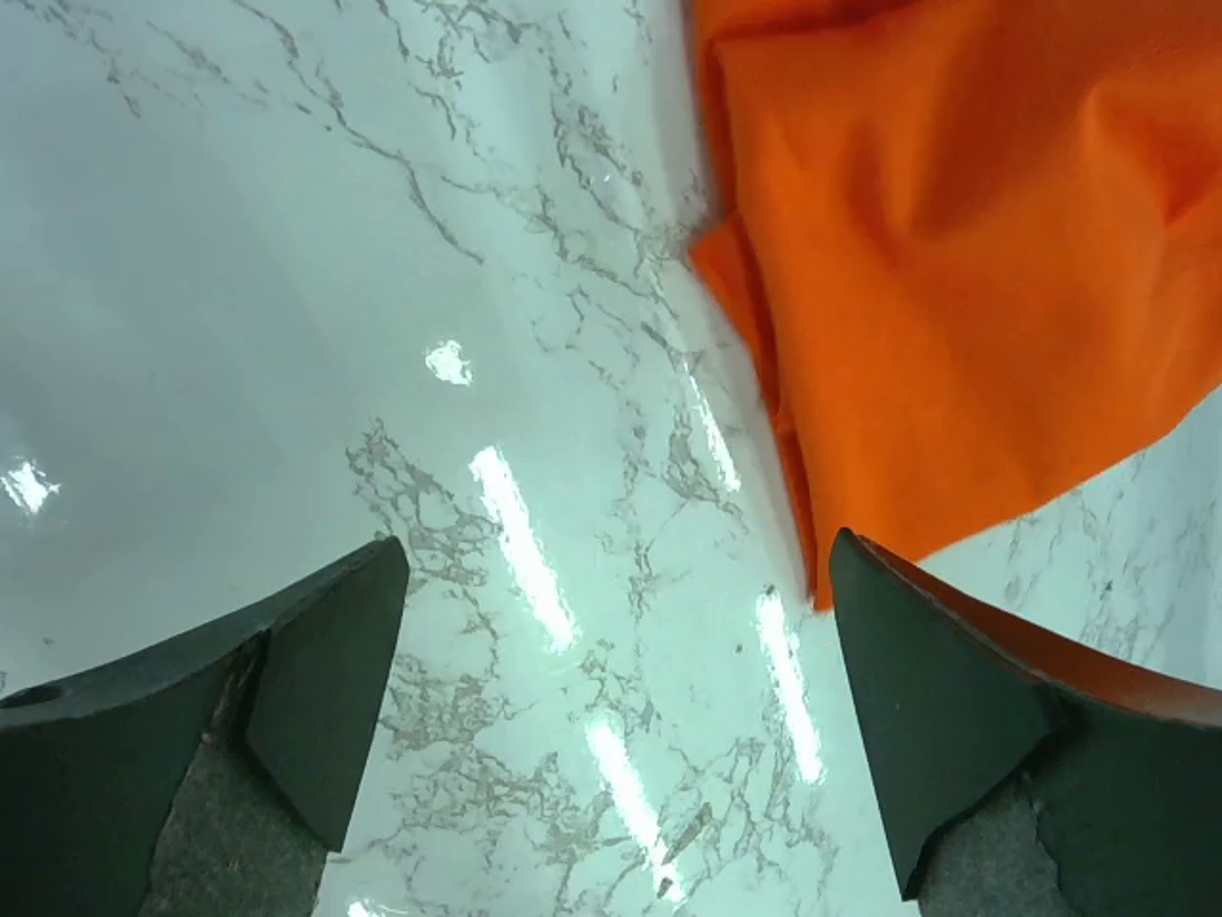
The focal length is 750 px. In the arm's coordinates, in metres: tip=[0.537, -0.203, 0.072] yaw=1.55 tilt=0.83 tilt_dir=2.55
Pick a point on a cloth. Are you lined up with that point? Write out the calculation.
Cloth: pixel (961, 262)
Where the gripper would land if it went straight down: (505, 494)
Offset right in the image ≈ 0.134 m
Offset up in the image ≈ 0.061 m
Image right, in the arm's axes = (cos(yaw), sin(yaw)) = (cos(1.55), sin(1.55)) = (0.021, 1.000)
Image up, in the arm's axes = (-sin(yaw), cos(yaw)) = (-1.000, 0.021)
Move = offset right * image right + offset up * image up = 0.134 * (0.021, 1.000) + 0.061 * (-1.000, 0.021) = (-0.058, 0.135) m
New position = tip + move = (0.537, -0.203) + (-0.058, 0.135) = (0.479, -0.068) m
Distance to move = sqrt((-0.058)^2 + 0.135^2) = 0.147 m
Lined up (within 0.02 m)? 0.147 >= 0.02, so no
